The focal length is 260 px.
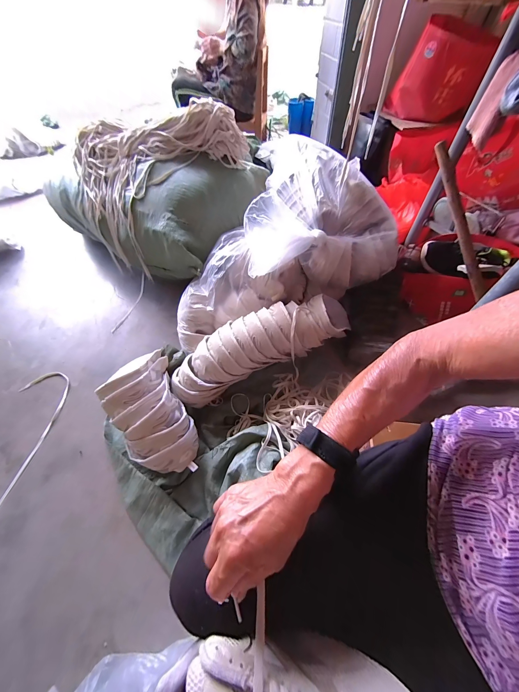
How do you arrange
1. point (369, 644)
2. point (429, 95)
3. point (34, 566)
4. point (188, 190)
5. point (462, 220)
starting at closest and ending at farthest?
point (369, 644)
point (34, 566)
point (462, 220)
point (188, 190)
point (429, 95)

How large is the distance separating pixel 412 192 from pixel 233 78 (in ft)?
3.821

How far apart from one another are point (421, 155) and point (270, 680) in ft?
5.157

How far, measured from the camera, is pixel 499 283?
515mm

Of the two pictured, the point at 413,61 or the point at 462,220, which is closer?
the point at 462,220

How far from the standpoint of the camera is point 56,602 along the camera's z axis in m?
0.558

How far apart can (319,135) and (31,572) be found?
7.089 feet

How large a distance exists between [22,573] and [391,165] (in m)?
1.837

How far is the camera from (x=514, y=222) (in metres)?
0.834

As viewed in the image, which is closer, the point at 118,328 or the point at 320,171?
the point at 320,171

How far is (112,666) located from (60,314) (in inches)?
43.29

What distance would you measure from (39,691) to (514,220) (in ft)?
5.522

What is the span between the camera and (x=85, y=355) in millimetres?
902

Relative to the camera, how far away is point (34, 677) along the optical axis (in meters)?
0.500

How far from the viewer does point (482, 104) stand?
70.1cm

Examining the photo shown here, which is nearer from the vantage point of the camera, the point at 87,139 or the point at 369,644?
the point at 369,644

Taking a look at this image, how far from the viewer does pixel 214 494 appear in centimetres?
61.1

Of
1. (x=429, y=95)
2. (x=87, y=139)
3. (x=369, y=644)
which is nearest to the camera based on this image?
(x=369, y=644)

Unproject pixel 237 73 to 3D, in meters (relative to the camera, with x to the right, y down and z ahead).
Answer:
(-0.121, -1.464, 1.374)

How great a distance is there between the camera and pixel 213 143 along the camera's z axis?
0.823 meters

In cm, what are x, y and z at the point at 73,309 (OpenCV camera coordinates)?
(-79.3, -15.7, 109.0)

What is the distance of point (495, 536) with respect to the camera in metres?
0.211

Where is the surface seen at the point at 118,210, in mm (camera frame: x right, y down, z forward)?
(-455, -439, 826)
